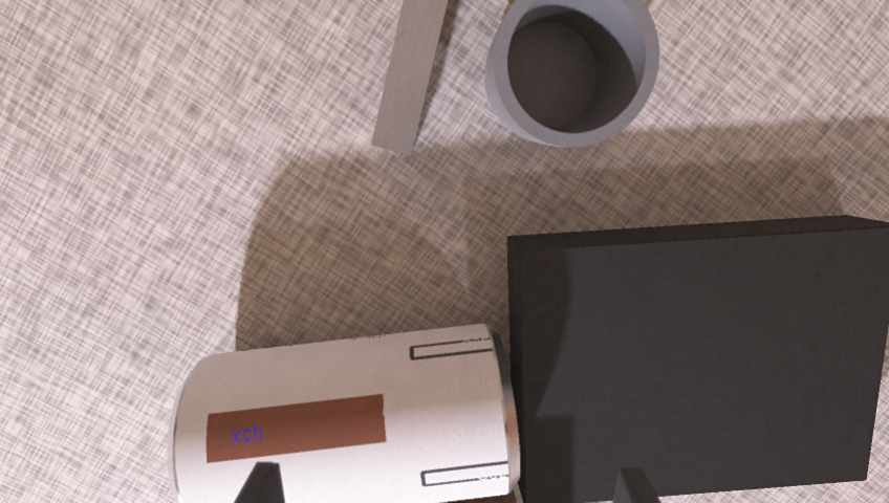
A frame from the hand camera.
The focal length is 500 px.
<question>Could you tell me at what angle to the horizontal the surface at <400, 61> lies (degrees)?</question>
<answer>Approx. 0 deg</answer>
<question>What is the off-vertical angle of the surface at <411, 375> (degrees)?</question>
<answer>Approx. 37 deg</answer>
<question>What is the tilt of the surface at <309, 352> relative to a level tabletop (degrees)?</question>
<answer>Approx. 86 deg</answer>
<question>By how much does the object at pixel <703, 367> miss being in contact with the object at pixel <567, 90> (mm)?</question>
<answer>Approx. 39 mm</answer>
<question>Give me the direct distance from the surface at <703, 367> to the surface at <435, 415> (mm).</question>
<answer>Approx. 117 mm</answer>
